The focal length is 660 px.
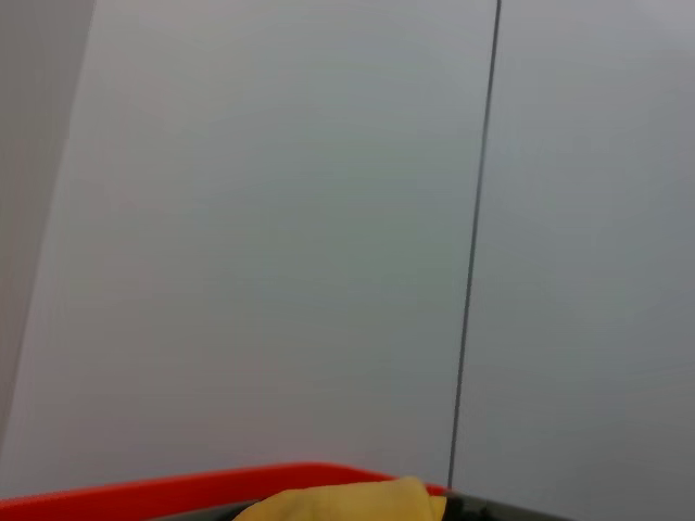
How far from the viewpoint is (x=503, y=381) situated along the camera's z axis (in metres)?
0.651

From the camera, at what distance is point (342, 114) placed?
0.605 m

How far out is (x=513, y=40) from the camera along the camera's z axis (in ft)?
2.254

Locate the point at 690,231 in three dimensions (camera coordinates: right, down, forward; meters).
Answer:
(0.377, -0.034, 0.721)

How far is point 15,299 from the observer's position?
472 millimetres

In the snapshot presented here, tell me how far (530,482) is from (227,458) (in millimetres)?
302

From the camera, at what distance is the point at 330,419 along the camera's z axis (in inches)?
22.95

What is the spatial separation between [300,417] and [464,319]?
191 millimetres

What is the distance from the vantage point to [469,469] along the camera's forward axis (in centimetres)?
63.6

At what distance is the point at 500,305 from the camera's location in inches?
25.93

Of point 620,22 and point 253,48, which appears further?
point 620,22

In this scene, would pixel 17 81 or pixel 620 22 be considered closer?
pixel 17 81

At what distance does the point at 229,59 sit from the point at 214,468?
338 mm

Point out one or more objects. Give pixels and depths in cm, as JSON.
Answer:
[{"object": "towel", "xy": [338, 505], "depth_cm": 35.3}]

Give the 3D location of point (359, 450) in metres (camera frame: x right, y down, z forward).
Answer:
(0.018, 0.169, 0.597)

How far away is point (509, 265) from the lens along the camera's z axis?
0.665 m

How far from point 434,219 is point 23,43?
0.377 metres
